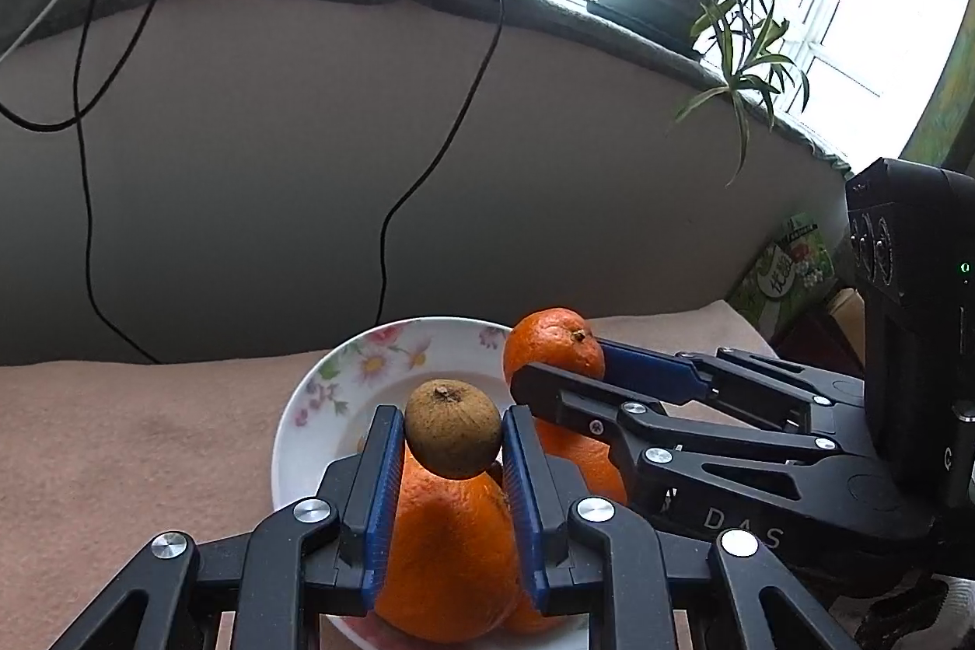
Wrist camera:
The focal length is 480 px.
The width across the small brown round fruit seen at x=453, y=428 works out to 2.4 cm.
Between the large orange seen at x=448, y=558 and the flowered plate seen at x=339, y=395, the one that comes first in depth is the large orange.
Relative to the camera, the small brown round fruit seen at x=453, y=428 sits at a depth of 10.9 cm.
